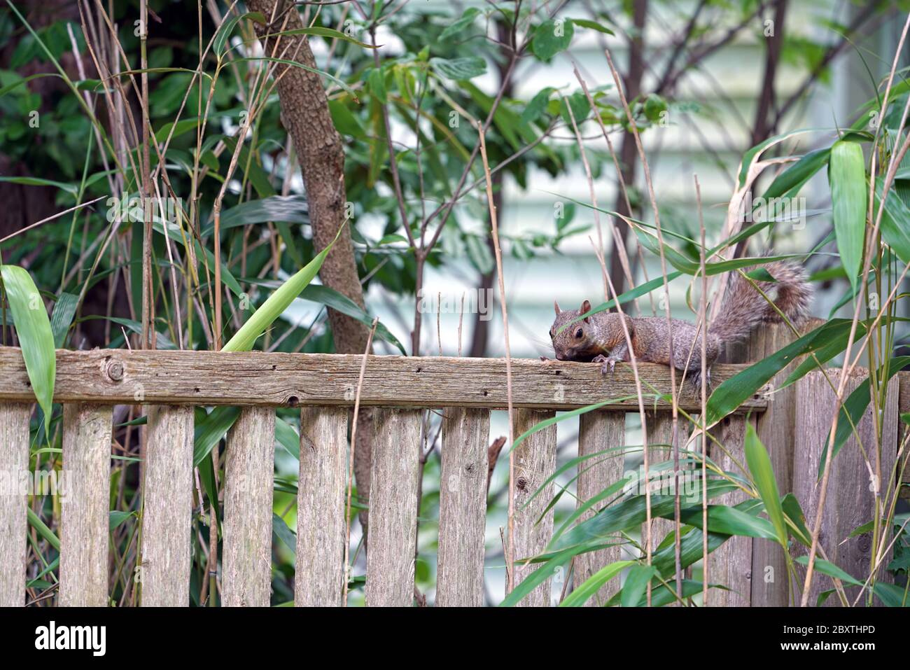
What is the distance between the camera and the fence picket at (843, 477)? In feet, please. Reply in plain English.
Looks like 6.0 feet.
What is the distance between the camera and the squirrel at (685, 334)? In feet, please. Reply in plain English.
Looks like 6.8 feet.
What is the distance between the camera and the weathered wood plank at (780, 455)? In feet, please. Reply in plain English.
Looks like 6.1 feet.
